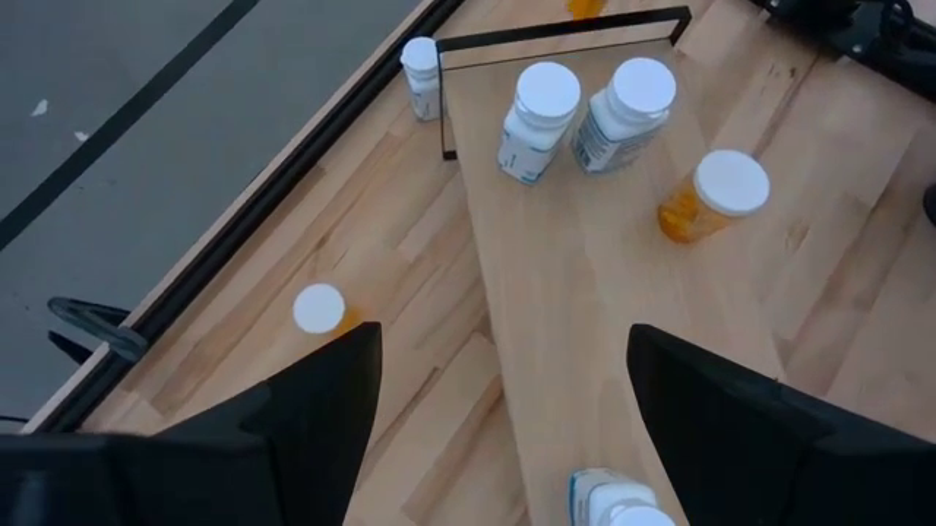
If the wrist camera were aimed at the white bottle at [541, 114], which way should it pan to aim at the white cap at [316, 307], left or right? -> Left
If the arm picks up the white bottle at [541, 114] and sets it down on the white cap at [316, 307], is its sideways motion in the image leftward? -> Yes
